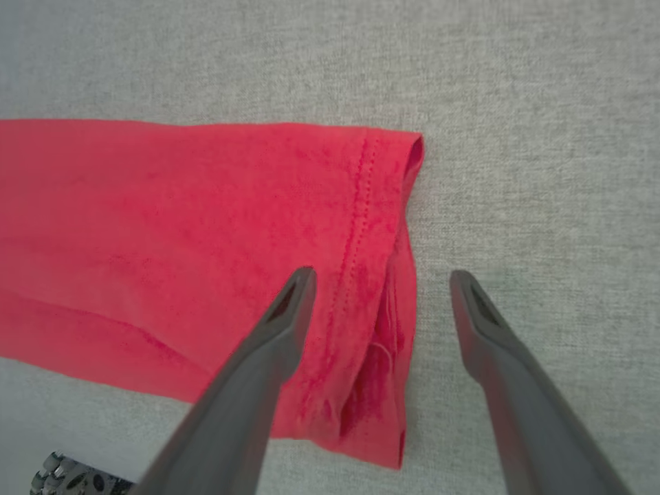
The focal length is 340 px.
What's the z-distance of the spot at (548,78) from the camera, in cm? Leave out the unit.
10.7
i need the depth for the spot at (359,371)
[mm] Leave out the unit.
130
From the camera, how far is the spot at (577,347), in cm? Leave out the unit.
10.7
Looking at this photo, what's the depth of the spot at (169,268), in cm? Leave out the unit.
16.7
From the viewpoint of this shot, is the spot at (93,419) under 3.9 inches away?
no
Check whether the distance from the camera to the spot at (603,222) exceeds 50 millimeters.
yes
